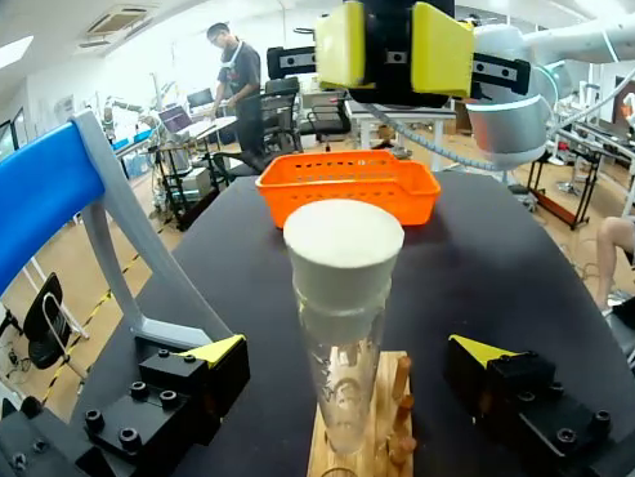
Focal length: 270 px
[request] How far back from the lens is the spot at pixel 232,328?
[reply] 0.308m
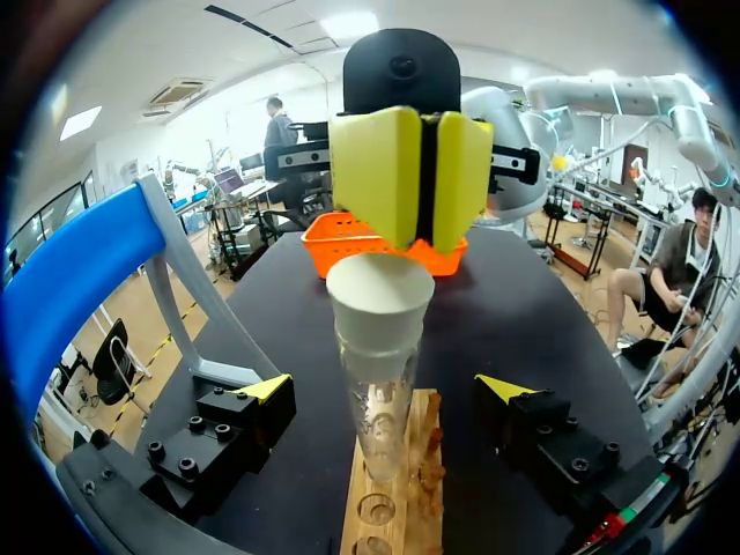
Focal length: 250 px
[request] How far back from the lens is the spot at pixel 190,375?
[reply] 0.270m
